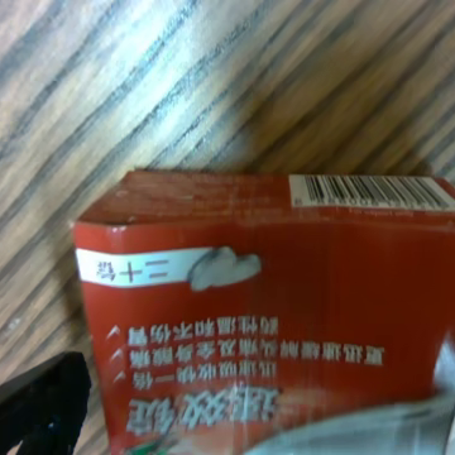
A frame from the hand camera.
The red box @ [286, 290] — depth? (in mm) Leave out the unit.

68

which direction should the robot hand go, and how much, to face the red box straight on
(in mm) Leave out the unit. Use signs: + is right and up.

[3, 33]

